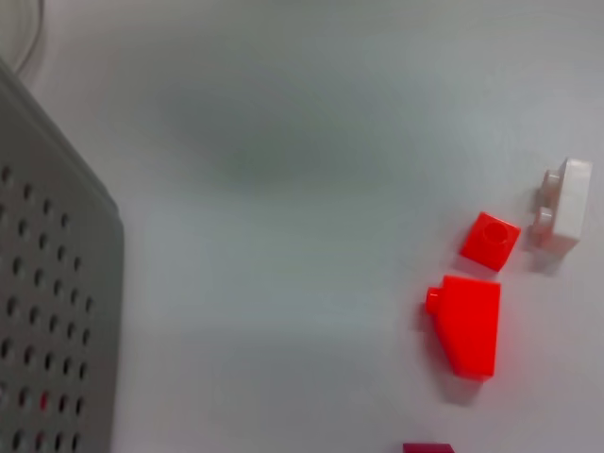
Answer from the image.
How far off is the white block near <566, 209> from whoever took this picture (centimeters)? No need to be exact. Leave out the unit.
20

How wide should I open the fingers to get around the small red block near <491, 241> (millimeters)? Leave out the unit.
16

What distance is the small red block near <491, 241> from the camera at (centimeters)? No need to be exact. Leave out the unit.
21

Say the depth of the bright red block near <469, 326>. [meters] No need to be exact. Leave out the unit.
0.19

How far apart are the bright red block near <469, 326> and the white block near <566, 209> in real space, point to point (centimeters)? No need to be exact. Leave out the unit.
5

